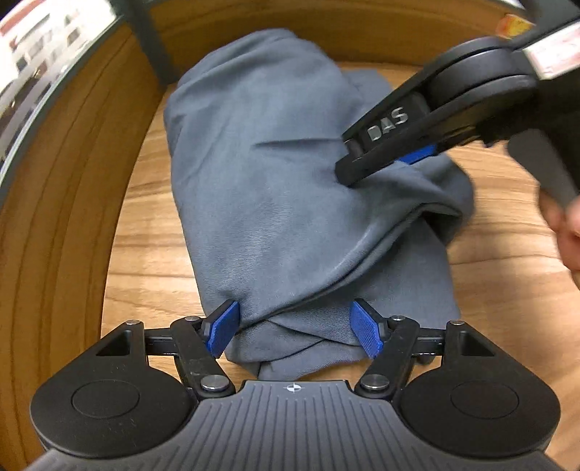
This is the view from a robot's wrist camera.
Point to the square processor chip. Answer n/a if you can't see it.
n/a
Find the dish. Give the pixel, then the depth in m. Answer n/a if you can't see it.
n/a
